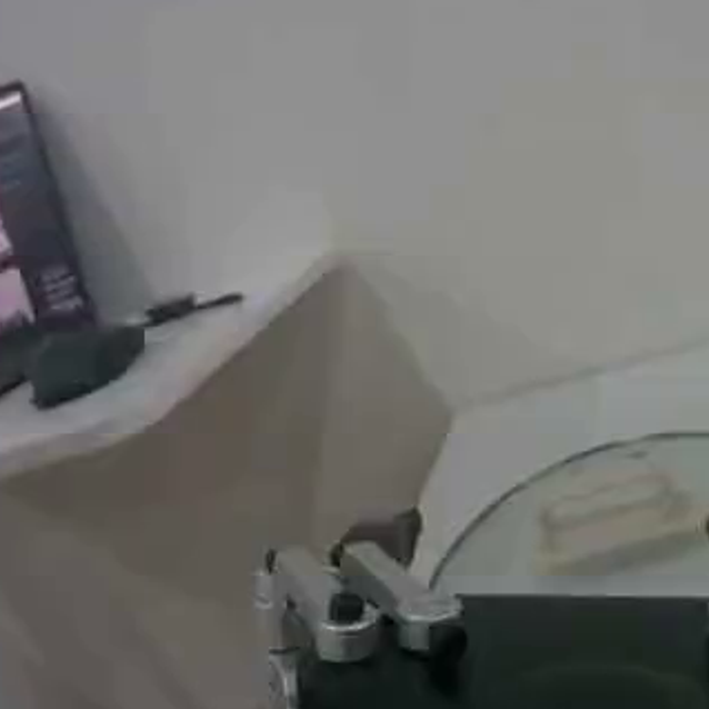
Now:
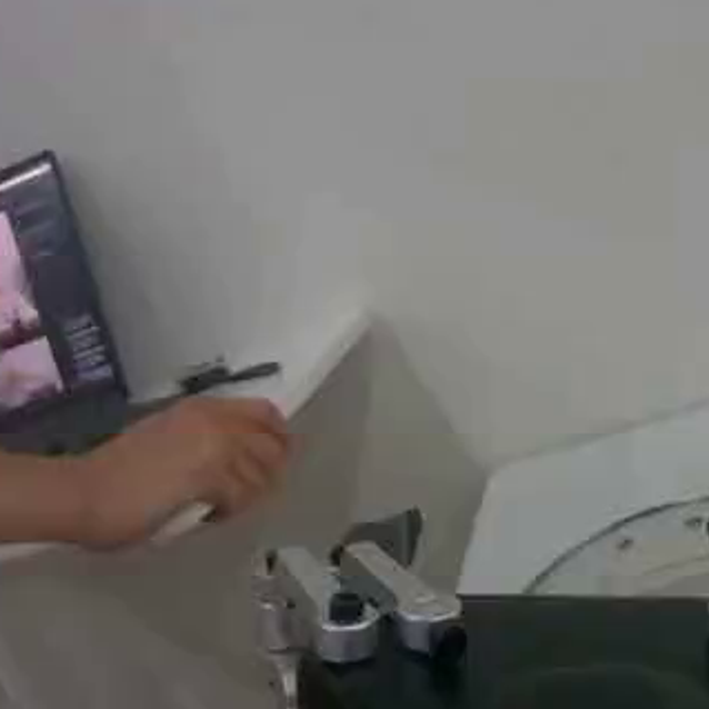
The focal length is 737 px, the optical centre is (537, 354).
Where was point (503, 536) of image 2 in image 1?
[461, 472]
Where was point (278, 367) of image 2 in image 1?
[241, 298]
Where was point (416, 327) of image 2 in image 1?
[385, 268]
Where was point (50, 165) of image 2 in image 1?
[20, 95]
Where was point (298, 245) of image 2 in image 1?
[269, 183]
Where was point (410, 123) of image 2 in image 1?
[379, 61]
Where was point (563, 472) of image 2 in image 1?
[524, 413]
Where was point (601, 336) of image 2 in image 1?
[565, 281]
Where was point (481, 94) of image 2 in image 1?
[450, 33]
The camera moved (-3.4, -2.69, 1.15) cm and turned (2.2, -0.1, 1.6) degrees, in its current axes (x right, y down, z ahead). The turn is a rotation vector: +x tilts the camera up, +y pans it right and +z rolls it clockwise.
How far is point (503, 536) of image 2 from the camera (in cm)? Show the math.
In image 1: (461, 472)
Lens distortion: small
Without the rotation = (461, 472) rotated by (-2.2, 0.1, -1.6) degrees = (466, 503)
Disparity in x = 466 - 503 = -37 px
Pixels from centre = 466 - 537 = -71 px
Depth = (focal length · move right - pixels from centre · move ahead) / disparity = (737 · (-3.4) - (-71) · 1.15) / (-37) = (-2505.8 - (-81.65)) / (-37) = -2424.15 / (-37) = 65.5 cm
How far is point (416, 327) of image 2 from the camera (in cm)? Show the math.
In image 1: (385, 268)
Lens distortion: small
Without the rotation = (385, 268) rotated by (-2.2, 0.1, -1.6) degrees = (385, 301)
Disparity in x = 385 - 416 = -31 px
Pixels from centre = 385 - 537 = -152 px
Depth = (focal length · move right - pixels from centre · move ahead) / disparity = (737 · (-3.4) - (-152) · 1.15) / (-31) = (-2505.8 - (-174.8)) / (-31) = -2331 / (-31) = 75.2 cm
